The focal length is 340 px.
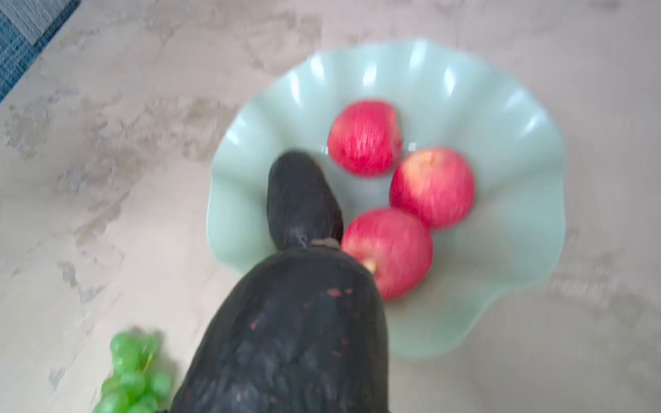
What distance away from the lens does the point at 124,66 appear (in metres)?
0.455

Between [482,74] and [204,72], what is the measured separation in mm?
309

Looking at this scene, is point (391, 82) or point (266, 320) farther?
point (391, 82)

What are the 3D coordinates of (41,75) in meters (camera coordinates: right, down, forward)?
(-0.454, -0.194, 0.479)

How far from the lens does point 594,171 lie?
293mm

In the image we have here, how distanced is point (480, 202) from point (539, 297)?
6.9 centimetres

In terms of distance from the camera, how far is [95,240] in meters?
0.314

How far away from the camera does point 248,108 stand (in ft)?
0.922

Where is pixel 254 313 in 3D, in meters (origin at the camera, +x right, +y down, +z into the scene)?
(-0.019, 0.025, 0.080)

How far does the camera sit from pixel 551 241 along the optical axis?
0.689 ft

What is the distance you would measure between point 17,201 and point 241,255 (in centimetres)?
34.5

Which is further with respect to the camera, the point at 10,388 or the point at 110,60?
the point at 110,60

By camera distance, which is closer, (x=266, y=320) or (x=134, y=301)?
(x=266, y=320)

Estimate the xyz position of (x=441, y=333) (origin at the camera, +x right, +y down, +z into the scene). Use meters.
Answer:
(0.058, 0.065, 0.193)

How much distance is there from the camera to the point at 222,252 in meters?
0.224

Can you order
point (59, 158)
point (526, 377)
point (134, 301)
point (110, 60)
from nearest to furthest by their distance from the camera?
point (526, 377)
point (134, 301)
point (59, 158)
point (110, 60)

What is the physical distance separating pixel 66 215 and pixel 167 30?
0.955 ft

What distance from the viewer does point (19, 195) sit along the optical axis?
0.359m

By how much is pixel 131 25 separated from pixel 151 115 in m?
0.210

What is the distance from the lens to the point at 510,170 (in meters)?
0.255

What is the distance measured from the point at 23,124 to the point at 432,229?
1.806ft

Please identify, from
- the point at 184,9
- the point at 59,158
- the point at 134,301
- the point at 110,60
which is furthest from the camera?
the point at 184,9

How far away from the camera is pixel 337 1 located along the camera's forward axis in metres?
0.447
